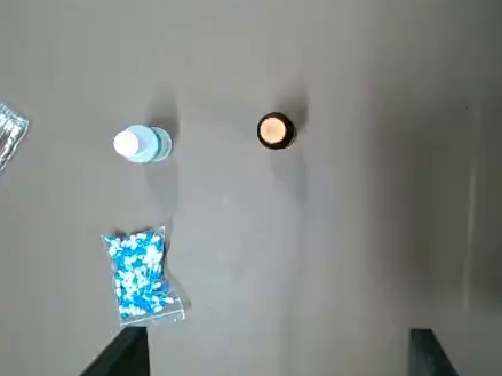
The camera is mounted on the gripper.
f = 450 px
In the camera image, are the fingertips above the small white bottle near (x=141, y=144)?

No.

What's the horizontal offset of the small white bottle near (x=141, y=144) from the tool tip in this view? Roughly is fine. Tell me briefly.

For the small white bottle near (x=141, y=144): 19 centimeters to the left.

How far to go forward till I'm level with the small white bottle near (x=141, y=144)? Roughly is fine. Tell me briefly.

Around 37 centimeters forward.

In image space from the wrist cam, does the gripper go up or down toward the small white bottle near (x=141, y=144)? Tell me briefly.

Direction: up.

